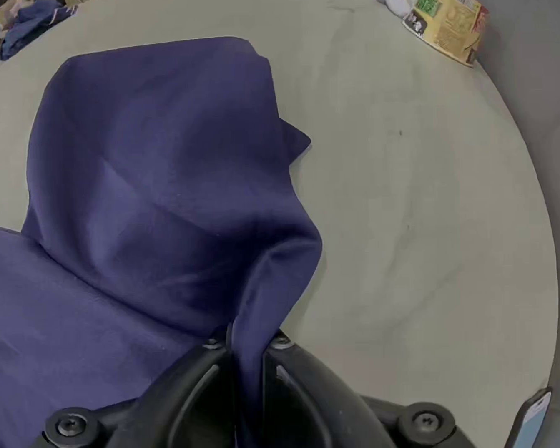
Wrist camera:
Between the spot at 393,125 and the spot at 348,338, the object deeper in the scene is the spot at 393,125.
The distance from the camera to the spot at 221,151 comes out to 11.9 cm.
Looking through the camera, the spot at 49,167 is about 10.1 cm away.
